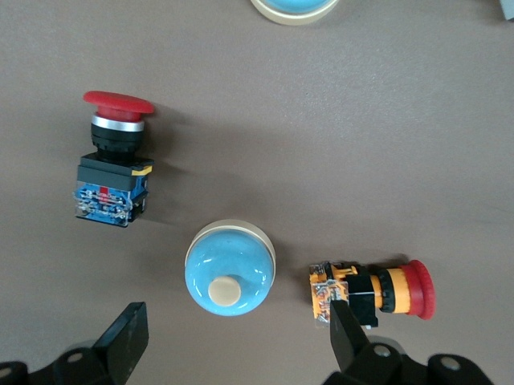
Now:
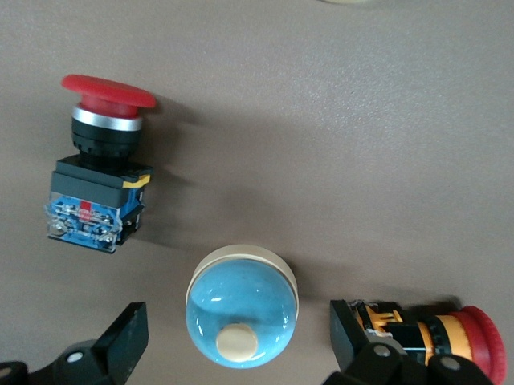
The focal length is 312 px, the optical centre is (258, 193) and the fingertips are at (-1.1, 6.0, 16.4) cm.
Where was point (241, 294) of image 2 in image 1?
[228, 256]
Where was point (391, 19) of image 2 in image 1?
[333, 35]
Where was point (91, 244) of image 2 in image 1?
[109, 220]
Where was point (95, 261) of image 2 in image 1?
[112, 236]
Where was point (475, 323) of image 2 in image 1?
[413, 271]
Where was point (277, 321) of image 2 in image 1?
[257, 277]
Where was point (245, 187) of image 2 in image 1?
[228, 173]
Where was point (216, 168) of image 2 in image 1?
[204, 159]
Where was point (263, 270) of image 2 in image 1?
[245, 237]
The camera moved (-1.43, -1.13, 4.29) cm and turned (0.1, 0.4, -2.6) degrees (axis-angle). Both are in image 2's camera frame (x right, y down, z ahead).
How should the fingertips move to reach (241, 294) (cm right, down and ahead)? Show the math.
Same point in image 1: (228, 256)
Lens distortion: small
Corrected for the turn = (228, 256) rotated by (-0.1, -0.4, 2.6) degrees = (223, 255)
Parallax in y = 255 - 294 = -39 px
Pixels from centre = 255 - 193 = 62 px
Depth = (focal length * move down - pixels from centre * move ahead) / parallax = (312 * (-1.13) - 62 * 4.29) / (-39) = (-352.56 - 265.98) / (-39) = -618.54 / (-39) = 15.9 cm
Right of the camera = (x - centre x) * depth / focal length = (241 - 258) * 15.9 / 312 = -0.9 cm
Down from the camera = (y - centre y) * depth / focal length = (294 - 193) * 15.9 / 312 = 5.1 cm
From the fingertips = (right, down, depth) - fingertips = (-0.9, 5.1, 15.9) - (-1.1, 6.0, 16.4) = (0.2, -0.9, -0.5) cm
Between the fingers? yes
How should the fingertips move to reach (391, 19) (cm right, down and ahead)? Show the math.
Same point in image 1: (333, 35)
Lens distortion: small
Corrected for the turn = (333, 35) rotated by (-0.1, -0.4, 2.6) degrees = (338, 39)
Parallax in x = 338 - 391 = -53 px
Pixels from centre = 338 - 258 = 80 px
Depth = (focal length * move right - pixels from centre * move ahead) / parallax = (312 * (-1.43) - 80 * 4.29) / (-53) = (-446.16 - 343.2) / (-53) = -789.36 / (-53) = 14.9 cm
Right of the camera = (x - centre x) * depth / focal length = (391 - 258) * 14.9 / 312 = 6.4 cm
Down from the camera = (y - centre y) * depth / focal length = (19 - 193) * 14.9 / 312 = -8.3 cm
From the fingertips = (right, down, depth) - fingertips = (6.4, -8.3, 14.9) - (-1.1, 6.0, 16.4) = (7.5, -14.3, -1.5) cm
Between the fingers? no
